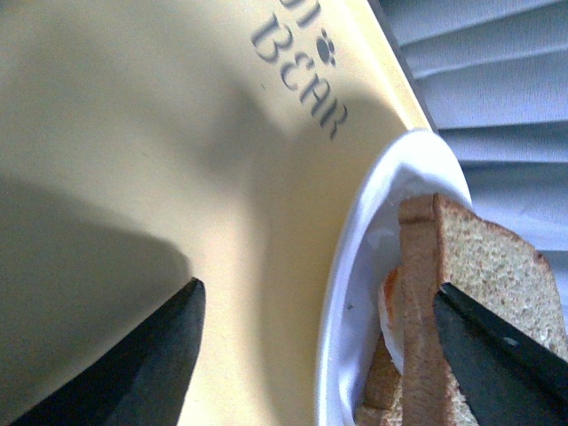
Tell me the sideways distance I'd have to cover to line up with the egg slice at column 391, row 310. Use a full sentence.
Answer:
Seen from the wrist camera, the egg slice at column 391, row 310 is offset from the fingertips by 42 millimeters to the right.
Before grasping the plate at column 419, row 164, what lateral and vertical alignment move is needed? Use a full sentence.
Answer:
Pointing the fingers straight at the plate at column 419, row 164 calls for a shift of 54 millimeters to the right and 9 millimeters up.
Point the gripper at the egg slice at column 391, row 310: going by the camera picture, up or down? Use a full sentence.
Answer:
From the wrist cam's viewpoint, getting the tool on the egg slice at column 391, row 310 means going down.
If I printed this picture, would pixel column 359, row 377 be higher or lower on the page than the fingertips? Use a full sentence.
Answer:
Pixel column 359, row 377 is lower in the picture.
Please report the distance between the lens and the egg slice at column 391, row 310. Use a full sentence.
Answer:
Seen from the camera, the egg slice at column 391, row 310 lies at a depth of 166 millimeters.
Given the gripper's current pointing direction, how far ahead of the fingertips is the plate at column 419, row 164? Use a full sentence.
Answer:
To be level with the plate at column 419, row 164, the gripper must still advance 78 millimeters.
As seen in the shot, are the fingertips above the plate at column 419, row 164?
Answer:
No.
